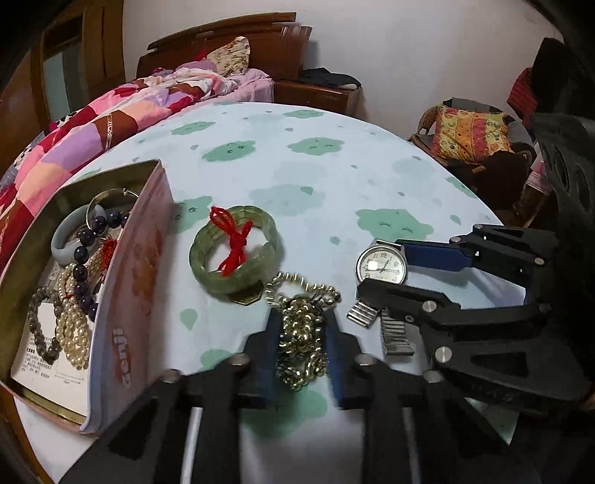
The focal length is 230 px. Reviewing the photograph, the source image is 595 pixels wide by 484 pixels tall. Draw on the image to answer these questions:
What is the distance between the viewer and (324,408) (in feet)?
0.31

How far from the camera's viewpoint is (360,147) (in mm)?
263

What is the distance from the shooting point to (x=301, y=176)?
0.21 metres

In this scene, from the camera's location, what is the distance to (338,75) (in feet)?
4.12

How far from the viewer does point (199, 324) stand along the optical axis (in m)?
0.12

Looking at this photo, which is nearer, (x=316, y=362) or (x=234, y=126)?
(x=316, y=362)

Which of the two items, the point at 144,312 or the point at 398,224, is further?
the point at 398,224

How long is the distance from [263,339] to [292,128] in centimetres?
29.2

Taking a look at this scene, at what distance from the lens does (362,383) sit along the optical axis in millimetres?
69

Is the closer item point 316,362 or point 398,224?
point 316,362

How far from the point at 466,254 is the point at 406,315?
59 mm

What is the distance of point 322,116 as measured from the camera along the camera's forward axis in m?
0.32

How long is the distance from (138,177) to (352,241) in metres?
0.19

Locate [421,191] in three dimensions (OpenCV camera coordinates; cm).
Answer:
(12.9, -7.0, 21.3)

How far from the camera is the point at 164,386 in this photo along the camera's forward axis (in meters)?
0.06

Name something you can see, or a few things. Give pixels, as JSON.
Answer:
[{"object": "gold bead chain", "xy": [303, 334]}]

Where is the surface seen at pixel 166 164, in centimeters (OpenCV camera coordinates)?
(-15.9, -10.9, 22.3)

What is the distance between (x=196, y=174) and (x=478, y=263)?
258mm
